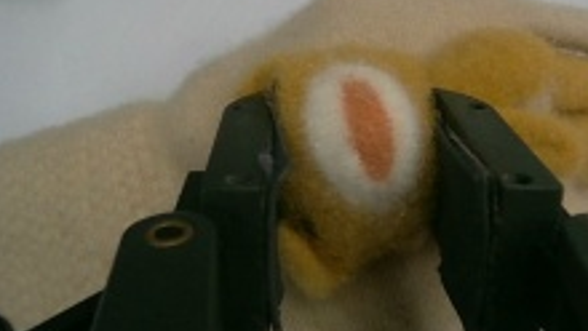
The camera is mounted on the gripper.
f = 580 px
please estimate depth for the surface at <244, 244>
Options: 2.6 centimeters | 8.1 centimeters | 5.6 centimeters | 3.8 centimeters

8.1 centimeters

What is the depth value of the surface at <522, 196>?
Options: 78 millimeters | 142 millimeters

78 millimeters

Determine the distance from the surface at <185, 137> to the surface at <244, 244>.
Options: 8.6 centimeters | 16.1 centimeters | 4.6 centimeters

8.6 centimeters

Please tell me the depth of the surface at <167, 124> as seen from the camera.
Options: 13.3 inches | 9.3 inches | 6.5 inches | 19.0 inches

6.5 inches

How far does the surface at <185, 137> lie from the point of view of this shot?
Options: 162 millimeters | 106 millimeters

162 millimeters

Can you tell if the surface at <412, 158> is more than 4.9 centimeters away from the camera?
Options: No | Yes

Yes

